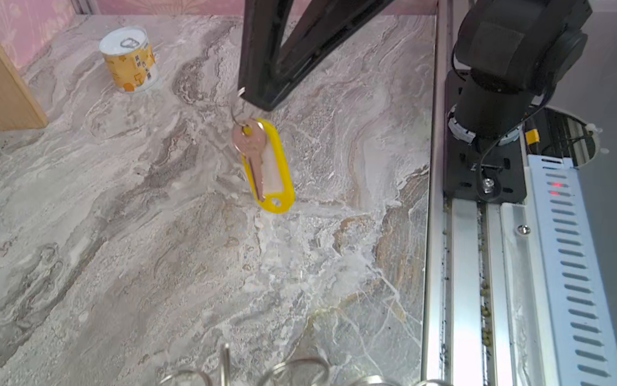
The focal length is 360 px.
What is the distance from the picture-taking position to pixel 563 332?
0.330m

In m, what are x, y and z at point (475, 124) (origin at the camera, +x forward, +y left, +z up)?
(0.435, -0.167, 0.065)

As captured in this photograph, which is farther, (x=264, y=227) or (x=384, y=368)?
(x=264, y=227)

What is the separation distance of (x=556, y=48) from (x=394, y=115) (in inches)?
6.75

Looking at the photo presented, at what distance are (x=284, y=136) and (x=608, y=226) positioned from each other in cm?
32.5

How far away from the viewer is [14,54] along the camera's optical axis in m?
0.607

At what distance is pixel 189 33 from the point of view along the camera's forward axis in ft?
2.124

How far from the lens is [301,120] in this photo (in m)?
0.492

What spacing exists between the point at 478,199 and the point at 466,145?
6.7 cm

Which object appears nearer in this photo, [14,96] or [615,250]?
[615,250]

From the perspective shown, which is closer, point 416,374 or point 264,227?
point 416,374

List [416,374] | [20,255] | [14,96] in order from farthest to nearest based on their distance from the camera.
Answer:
1. [14,96]
2. [20,255]
3. [416,374]

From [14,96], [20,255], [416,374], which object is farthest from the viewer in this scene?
[14,96]

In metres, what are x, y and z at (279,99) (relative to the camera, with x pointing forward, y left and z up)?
(0.164, 0.015, 0.039)

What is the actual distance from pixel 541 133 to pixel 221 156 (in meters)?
0.364

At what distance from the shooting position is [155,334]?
0.303 meters

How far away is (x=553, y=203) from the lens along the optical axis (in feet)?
1.352

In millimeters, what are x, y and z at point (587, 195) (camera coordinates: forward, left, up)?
(419, -260, -6)

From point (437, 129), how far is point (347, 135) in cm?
10.2

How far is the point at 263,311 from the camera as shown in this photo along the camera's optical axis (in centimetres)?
32.4

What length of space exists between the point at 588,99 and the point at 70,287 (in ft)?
2.035

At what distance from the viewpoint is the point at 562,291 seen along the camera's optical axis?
35.2 centimetres

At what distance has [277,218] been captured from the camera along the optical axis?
392 mm
